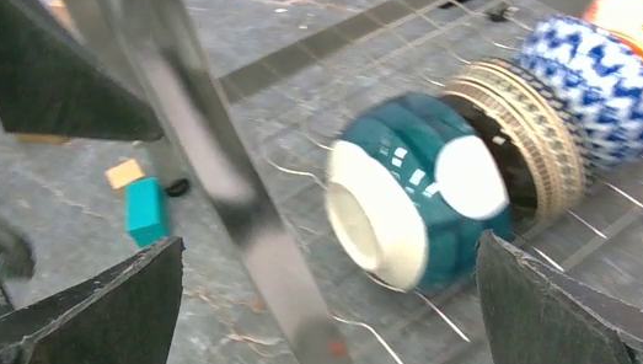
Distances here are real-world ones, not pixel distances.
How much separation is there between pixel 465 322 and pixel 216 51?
39.4cm

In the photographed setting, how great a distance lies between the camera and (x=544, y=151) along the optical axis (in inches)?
10.98

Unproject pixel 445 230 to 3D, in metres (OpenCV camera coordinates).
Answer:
(0.061, 0.024, 0.257)

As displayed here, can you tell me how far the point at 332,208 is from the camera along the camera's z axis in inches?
12.19

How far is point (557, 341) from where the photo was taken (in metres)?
0.093

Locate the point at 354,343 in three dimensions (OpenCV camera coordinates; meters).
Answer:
(0.022, 0.107, 0.349)

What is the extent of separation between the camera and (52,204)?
464 millimetres

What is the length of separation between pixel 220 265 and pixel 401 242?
0.183 metres

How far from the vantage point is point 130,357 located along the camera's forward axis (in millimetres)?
110

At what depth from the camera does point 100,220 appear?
17.56 inches

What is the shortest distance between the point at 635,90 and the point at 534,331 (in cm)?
24.9

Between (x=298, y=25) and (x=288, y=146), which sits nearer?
(x=288, y=146)

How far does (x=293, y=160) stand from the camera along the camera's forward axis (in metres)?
0.465

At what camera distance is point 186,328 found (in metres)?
0.371

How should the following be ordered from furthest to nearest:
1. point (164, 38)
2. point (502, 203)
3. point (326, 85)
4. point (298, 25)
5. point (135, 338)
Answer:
1. point (298, 25)
2. point (326, 85)
3. point (502, 203)
4. point (164, 38)
5. point (135, 338)

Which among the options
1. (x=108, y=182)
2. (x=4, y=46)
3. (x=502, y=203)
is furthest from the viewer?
(x=108, y=182)

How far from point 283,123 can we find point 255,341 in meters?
0.213

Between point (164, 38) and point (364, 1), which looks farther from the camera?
point (364, 1)

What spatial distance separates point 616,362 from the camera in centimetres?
7.4

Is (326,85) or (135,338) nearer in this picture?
(135,338)

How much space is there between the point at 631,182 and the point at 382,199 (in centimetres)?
25.6

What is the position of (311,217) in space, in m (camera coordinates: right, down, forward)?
(-0.007, 0.028, 0.422)
